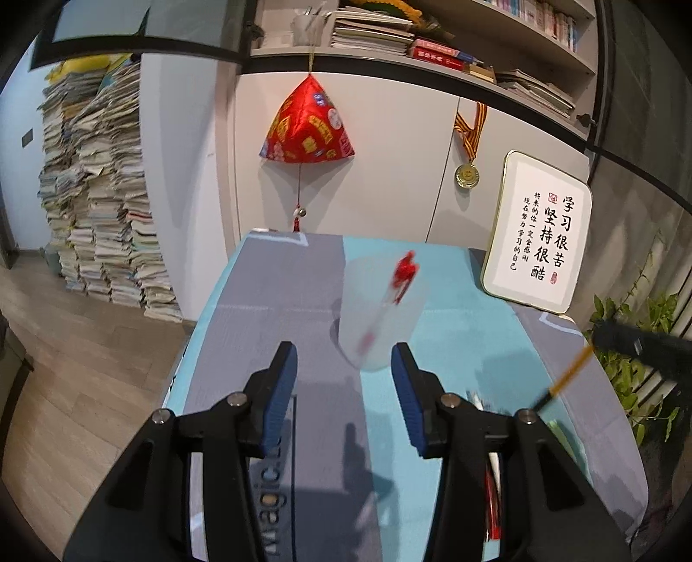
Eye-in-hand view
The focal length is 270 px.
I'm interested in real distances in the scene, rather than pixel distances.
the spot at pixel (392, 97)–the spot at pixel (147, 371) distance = 110.2 cm
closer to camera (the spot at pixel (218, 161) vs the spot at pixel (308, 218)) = the spot at pixel (218, 161)
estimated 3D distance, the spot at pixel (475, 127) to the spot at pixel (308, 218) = 48.9 cm
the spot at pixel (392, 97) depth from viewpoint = 48.2 cm
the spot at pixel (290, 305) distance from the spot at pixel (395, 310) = 15.5 cm
